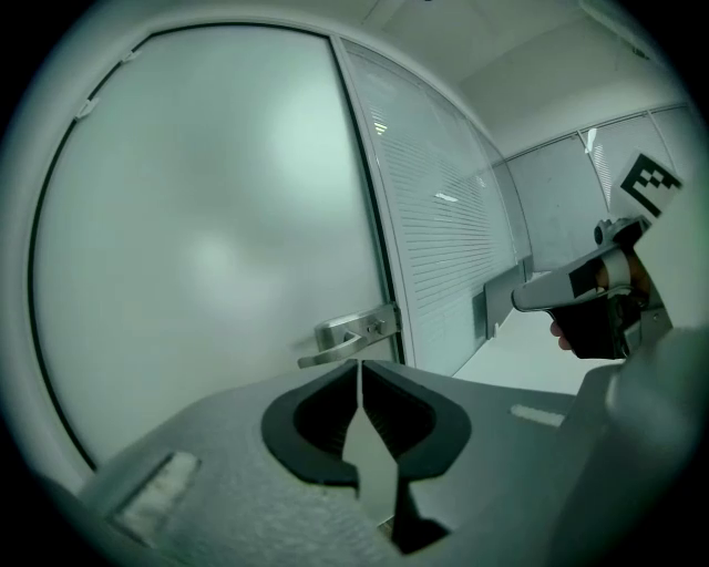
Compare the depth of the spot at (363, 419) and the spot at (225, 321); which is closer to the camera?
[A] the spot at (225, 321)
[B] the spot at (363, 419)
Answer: A
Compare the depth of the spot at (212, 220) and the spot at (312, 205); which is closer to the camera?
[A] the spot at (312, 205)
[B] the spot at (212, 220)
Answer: B
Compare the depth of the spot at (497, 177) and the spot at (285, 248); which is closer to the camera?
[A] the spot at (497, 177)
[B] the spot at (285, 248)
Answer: B
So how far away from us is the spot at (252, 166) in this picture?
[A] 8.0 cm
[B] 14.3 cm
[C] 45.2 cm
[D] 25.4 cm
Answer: D
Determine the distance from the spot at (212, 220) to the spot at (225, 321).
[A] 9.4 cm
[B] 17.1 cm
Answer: B
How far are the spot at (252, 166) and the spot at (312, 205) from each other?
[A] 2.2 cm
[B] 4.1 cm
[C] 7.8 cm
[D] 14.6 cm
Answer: D
